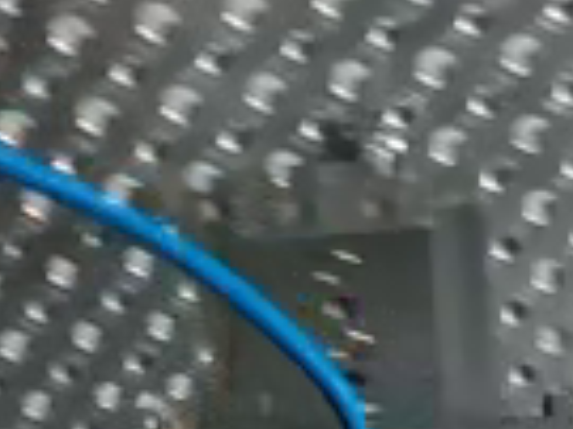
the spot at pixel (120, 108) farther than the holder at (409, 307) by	0.124m
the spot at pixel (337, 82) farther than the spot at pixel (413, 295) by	0.119m
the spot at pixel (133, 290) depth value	0.327m
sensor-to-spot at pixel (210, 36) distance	0.292m
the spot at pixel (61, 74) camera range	0.299m
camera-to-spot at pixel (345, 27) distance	0.289m
